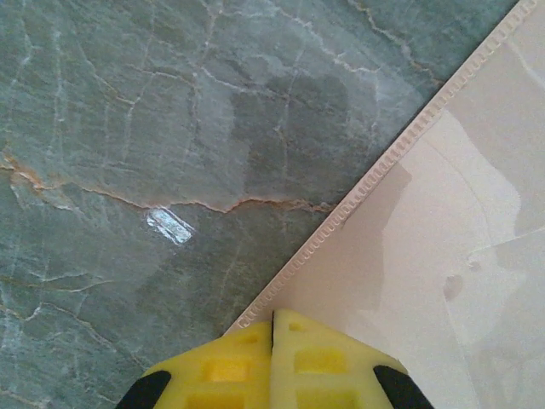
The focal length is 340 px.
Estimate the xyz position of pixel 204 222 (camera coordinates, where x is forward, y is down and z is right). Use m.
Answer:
(0.090, 0.005, -0.017)

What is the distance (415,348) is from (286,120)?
0.074 meters

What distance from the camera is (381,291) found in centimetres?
9.2

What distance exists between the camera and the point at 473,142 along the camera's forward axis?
0.082 m

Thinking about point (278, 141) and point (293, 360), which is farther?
point (278, 141)

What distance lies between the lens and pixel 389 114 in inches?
3.20

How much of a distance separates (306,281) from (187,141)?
4.9cm

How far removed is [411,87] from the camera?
8.0 centimetres

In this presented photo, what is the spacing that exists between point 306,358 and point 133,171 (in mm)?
62

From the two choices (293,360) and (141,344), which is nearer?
(293,360)

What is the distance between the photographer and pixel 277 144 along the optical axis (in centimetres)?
8.4

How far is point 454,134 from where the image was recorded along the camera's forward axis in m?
0.081

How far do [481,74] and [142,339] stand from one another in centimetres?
11.5

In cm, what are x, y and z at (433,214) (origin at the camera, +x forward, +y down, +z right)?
(8.6, 0.2, 4.3)

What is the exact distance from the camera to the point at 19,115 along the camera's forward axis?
8.5 cm

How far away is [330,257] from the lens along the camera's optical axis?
90 mm

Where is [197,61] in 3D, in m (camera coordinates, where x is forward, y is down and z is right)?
(0.081, -0.035, -0.017)

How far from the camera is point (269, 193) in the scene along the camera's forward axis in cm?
8.7

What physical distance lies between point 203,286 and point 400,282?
5.4 cm

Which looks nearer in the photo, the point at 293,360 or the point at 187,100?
the point at 293,360

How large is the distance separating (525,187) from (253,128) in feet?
0.230
